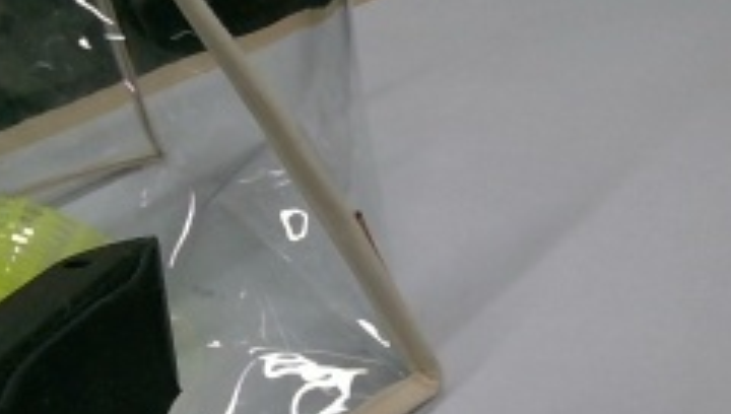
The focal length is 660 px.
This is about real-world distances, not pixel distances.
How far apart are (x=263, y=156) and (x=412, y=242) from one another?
0.115m

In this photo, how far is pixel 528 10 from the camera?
1.636ft

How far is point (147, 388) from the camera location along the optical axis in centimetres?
8.5

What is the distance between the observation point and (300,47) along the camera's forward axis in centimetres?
48.2

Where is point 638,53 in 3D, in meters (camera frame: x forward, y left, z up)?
(0.411, -0.174, 0.098)

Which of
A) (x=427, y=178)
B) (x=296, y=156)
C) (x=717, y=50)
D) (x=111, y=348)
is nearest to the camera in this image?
(x=111, y=348)

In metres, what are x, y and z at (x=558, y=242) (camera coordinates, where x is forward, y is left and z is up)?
(0.263, -0.079, -0.014)

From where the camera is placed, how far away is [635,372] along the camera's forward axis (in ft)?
0.657

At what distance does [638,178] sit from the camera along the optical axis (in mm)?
294

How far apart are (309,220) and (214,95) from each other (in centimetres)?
16.1

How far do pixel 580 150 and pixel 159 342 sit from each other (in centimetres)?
27.1

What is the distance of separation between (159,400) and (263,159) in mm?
271

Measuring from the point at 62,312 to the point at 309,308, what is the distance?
18.1cm

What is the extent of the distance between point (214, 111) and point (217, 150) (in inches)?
2.04

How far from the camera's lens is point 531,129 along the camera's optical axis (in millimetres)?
346

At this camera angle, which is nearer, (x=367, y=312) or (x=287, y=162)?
(x=287, y=162)

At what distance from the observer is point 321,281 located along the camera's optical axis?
10.41 inches

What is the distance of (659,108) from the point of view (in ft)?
1.137

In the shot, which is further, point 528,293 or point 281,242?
point 281,242

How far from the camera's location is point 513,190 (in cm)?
29.9

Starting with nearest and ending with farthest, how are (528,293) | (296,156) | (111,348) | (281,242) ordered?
(111,348) < (296,156) < (528,293) < (281,242)

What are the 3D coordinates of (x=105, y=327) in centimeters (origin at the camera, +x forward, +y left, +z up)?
(7.7, 2.9, -1.4)
